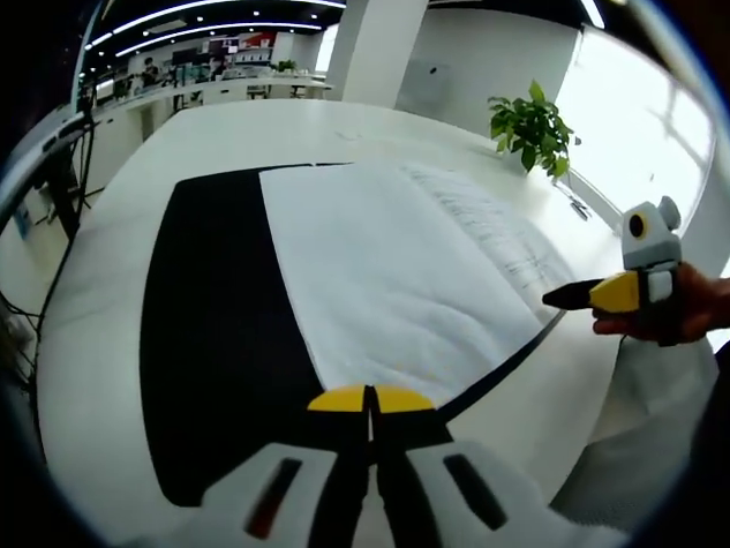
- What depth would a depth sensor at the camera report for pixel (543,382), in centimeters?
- 14.5 cm
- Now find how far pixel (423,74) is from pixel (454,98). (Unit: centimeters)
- 67.0 cm
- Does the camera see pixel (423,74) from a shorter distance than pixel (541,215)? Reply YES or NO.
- NO
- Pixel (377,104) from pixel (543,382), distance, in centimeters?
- 315.9 cm
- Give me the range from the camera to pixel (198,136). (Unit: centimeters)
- 34.5 cm
